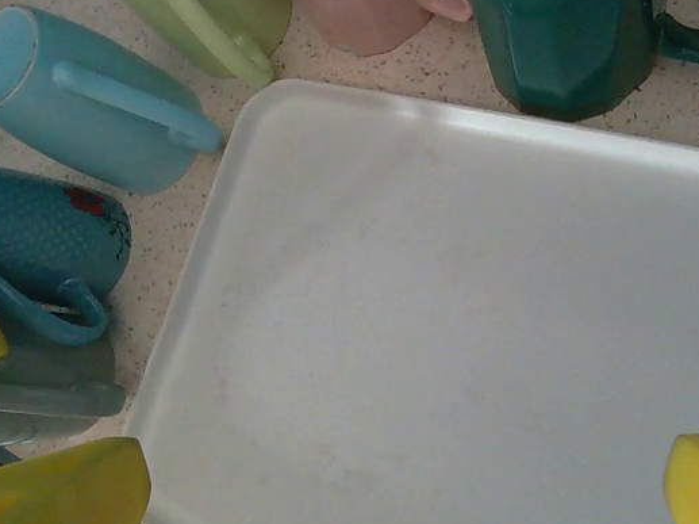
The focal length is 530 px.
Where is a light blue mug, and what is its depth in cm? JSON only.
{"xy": [77, 92], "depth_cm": 26.8}
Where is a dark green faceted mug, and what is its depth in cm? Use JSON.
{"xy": [564, 18], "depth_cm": 19.3}
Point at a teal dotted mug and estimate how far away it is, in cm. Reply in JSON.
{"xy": [37, 241], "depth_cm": 29.9}
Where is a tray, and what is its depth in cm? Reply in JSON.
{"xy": [503, 289], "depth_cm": 25.7}
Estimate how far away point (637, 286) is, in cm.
23.6
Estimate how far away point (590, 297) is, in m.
0.242
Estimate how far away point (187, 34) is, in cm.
29.9
